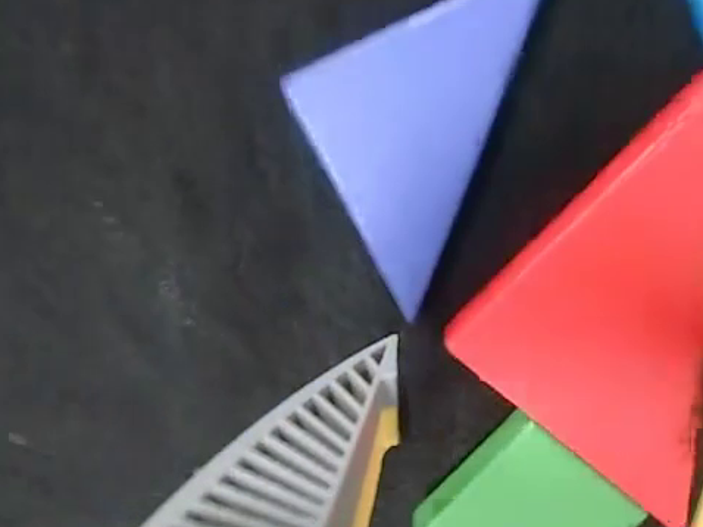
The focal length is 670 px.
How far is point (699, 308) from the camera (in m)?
0.117
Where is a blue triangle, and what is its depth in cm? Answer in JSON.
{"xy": [394, 109], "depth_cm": 11.0}
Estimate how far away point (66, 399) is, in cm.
13.9
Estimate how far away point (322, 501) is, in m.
0.088
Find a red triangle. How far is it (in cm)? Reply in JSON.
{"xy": [589, 333], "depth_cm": 11.8}
